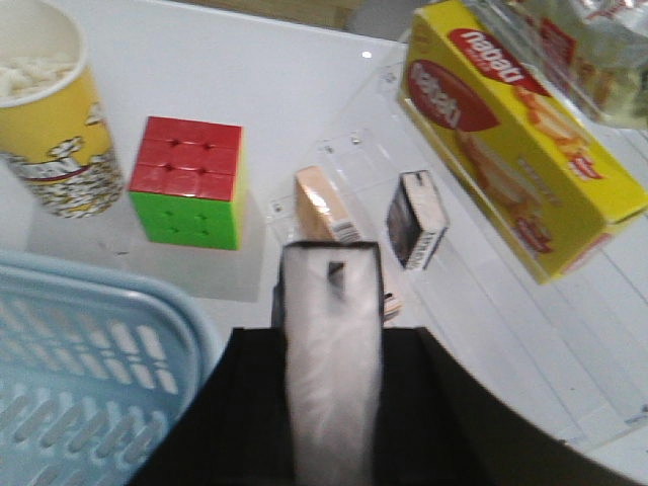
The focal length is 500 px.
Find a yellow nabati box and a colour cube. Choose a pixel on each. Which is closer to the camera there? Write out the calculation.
Yellow nabati box: pixel (557, 194), depth ≈ 30.4 cm
Colour cube: pixel (187, 181), depth ≈ 43.0 cm
Depths: 30.4 < 43.0
Closer to the camera: yellow nabati box
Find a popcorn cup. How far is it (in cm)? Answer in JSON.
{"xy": [55, 136], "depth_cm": 39.1}
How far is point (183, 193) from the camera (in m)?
0.423
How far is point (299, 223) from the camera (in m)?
0.500
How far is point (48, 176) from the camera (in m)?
0.430
